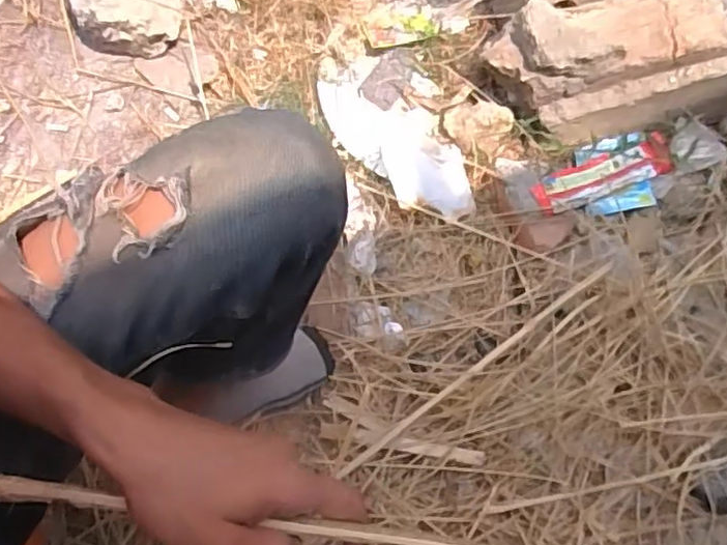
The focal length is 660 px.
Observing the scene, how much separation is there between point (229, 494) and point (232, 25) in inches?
34.65

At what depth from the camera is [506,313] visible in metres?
0.871

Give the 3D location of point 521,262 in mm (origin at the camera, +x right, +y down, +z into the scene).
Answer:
(208, -13, 904)

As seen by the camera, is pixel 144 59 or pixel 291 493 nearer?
pixel 291 493

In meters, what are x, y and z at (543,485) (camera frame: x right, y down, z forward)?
(0.204, 0.244, 0.780)

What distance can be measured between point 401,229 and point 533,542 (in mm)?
423

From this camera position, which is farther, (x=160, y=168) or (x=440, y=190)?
(x=440, y=190)

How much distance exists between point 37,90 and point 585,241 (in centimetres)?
83.4

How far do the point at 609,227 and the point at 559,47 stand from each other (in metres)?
0.251

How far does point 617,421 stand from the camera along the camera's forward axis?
817mm

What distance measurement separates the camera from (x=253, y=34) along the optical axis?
1.036 m

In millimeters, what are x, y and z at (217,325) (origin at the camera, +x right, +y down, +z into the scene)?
(-99, 36, 444)

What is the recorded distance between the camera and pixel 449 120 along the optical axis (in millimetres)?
973

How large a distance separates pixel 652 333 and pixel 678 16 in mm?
409

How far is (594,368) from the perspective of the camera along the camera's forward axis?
0.848m

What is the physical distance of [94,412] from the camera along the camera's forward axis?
1.130 feet

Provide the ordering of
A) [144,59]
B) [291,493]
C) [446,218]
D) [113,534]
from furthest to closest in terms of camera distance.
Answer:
[144,59] → [446,218] → [113,534] → [291,493]

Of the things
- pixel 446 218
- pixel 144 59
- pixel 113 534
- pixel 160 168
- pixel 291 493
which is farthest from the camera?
pixel 144 59

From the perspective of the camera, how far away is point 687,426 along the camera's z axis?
2.612 ft

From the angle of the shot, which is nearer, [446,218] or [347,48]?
[446,218]

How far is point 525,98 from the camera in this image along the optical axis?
2.995 ft

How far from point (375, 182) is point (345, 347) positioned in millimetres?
250

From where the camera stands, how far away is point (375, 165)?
953mm
